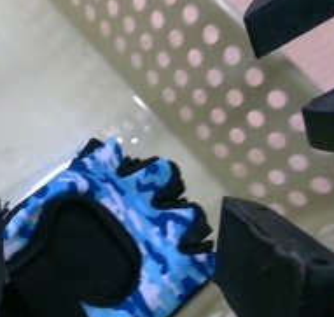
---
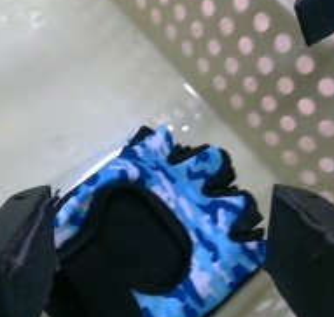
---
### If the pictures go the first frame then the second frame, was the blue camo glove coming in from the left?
yes

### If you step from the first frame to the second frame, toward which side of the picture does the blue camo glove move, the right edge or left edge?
right edge

